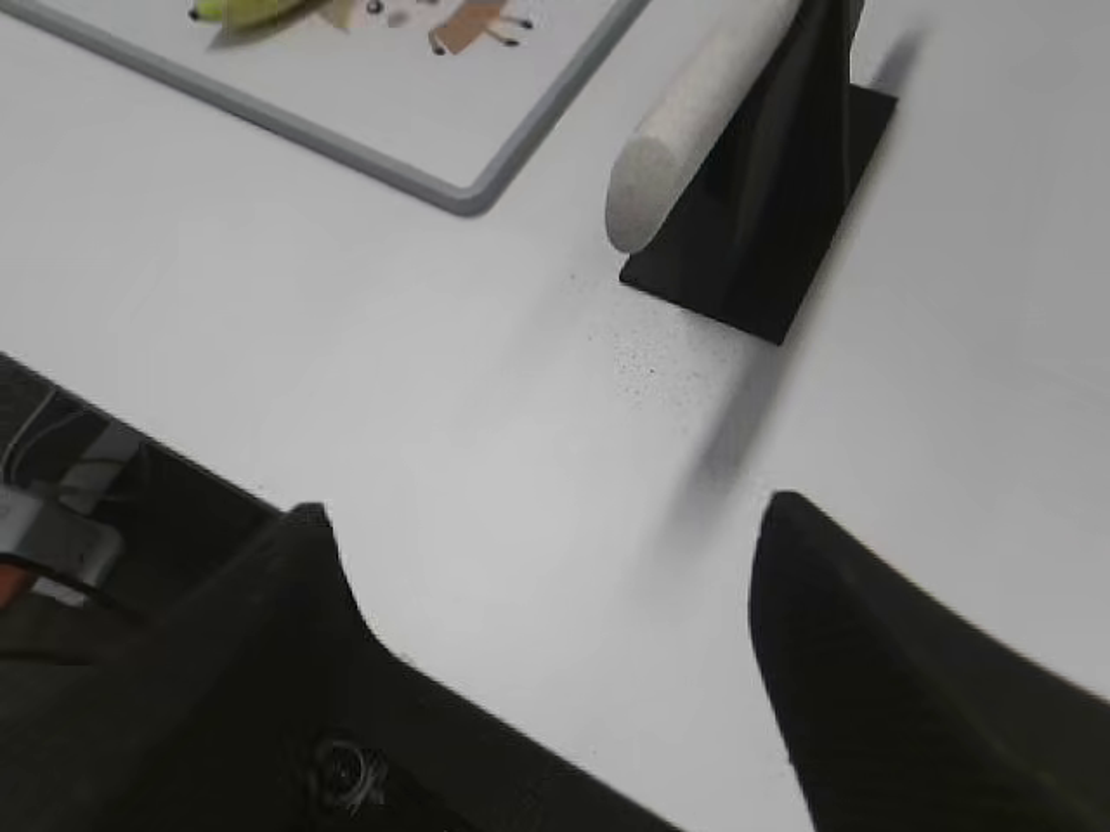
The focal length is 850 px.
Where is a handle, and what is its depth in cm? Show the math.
Location: (705, 117)
Opposite edges: (660, 94), (720, 133)
Apparent span = √((720 − 660)² + (133 − 94)²) = 72 px
Physical span ≈ 2.1 cm
Distance = focal length × physical span ÷ apparent span = 850 × 2.1 ÷ 72 = 24.8 cm
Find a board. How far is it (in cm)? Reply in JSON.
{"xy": [455, 177], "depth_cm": 41.8}
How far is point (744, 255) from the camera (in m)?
0.369
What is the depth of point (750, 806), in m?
0.285
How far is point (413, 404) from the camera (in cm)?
36.5
